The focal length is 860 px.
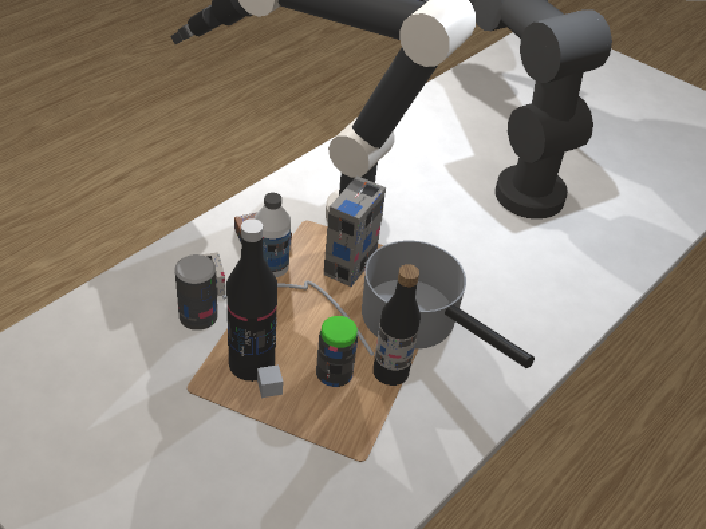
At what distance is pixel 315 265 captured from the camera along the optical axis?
61.92 inches

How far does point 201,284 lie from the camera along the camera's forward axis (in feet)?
4.469

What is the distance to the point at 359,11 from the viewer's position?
4.477 ft

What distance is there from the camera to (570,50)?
1.489 m

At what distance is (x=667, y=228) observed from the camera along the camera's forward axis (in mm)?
1737

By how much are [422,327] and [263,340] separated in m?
0.271

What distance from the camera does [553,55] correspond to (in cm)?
149.6

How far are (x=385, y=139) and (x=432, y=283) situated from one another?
0.270 m

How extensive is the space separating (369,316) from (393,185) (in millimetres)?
403

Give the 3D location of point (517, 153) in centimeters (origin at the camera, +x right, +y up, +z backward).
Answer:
(31.6, 21.4, -166.5)

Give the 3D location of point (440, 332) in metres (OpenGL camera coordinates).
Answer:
(0.145, -0.114, -1.439)

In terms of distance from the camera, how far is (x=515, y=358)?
1305mm

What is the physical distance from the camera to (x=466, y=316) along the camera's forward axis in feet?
4.507
